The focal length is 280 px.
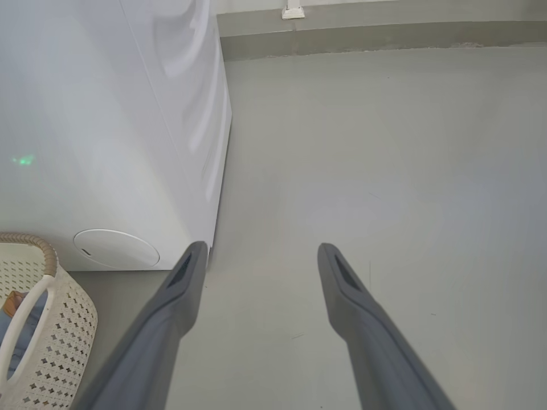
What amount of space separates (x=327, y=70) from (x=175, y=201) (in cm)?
68.1

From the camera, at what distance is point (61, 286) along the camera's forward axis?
0.922 feet

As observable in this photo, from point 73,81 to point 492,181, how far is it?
599 mm

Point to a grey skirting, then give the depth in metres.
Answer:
(401, 34), 0.824 metres

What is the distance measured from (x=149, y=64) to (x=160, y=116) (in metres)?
0.043

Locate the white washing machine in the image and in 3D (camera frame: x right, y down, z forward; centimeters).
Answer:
(59, 114), at (-15.8, -6.7, 19.4)

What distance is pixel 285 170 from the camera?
0.544 meters

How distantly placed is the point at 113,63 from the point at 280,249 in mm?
323

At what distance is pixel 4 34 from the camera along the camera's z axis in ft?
0.494

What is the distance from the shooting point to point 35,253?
1.035 feet

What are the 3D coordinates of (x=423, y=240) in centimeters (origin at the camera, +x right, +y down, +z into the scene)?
(21.8, 5.2, 42.9)

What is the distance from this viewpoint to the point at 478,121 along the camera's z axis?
60.9 centimetres

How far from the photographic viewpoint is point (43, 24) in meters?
0.149

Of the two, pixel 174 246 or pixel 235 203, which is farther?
pixel 235 203

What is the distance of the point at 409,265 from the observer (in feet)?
1.327

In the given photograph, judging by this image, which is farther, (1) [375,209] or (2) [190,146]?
(1) [375,209]

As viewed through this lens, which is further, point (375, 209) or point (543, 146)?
point (543, 146)

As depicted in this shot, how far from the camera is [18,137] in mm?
208

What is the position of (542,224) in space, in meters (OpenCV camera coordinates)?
(0.401, 0.029, 0.436)
